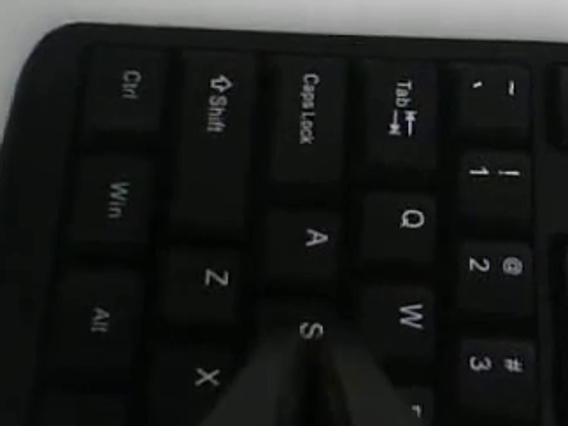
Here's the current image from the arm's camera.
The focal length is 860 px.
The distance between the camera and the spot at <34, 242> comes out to 17.4 cm.
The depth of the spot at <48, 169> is 17.8 cm.
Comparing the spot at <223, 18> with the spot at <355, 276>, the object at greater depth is the spot at <223, 18>.
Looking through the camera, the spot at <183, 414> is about 16.1 cm away.
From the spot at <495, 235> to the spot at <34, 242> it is 9.1 cm.
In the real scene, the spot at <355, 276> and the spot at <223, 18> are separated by 7.4 cm, point to point.
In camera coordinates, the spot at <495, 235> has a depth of 16.9 cm.
